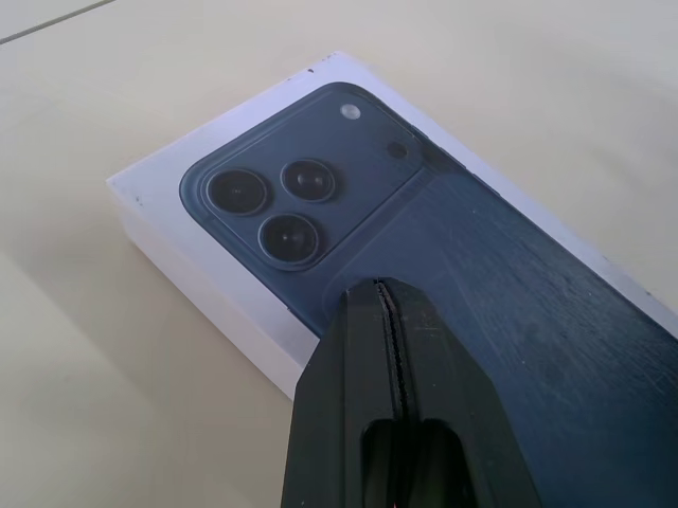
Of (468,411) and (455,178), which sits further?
(455,178)

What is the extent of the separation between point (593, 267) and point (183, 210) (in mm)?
119

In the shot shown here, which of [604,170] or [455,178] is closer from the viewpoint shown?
[455,178]

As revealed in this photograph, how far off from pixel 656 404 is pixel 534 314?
0.129ft

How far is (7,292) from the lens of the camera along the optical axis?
114 millimetres

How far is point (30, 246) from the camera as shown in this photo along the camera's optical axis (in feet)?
0.399

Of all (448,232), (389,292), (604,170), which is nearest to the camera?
(389,292)

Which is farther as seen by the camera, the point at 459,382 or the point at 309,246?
the point at 309,246

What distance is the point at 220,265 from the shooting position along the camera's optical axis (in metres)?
0.099

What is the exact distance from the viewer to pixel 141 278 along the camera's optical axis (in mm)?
122

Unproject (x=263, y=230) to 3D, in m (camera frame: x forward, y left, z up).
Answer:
(0.106, 0.019, 0.006)

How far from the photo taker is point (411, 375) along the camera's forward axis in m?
0.064

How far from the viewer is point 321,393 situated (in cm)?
6.4

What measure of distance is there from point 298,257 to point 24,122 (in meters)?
0.114

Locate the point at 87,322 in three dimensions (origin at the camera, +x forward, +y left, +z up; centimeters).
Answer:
(11.4, 7.0, -1.8)

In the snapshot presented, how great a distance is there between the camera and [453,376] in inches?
2.58

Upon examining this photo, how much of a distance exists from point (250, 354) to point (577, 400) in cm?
8.5

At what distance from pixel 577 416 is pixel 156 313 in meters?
0.115

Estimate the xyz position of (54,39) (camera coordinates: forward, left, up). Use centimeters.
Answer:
(16.0, 11.0, 8.4)

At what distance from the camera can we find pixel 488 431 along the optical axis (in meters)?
0.058

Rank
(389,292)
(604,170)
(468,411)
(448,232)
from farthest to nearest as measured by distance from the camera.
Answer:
(604,170) > (448,232) > (389,292) > (468,411)

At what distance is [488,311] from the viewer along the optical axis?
0.362ft

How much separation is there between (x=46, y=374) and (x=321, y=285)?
0.248 feet
